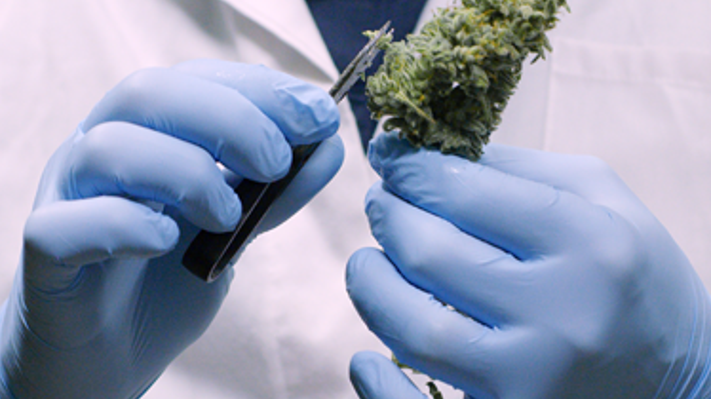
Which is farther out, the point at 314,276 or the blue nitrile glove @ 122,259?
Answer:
point at 314,276
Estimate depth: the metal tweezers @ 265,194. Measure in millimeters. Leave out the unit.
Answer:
463
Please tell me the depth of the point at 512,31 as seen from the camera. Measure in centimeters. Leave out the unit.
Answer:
43.2
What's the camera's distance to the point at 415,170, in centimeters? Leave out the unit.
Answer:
45.4
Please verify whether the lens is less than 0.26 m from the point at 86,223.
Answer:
No
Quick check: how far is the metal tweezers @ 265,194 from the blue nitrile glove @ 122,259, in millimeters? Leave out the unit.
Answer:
52
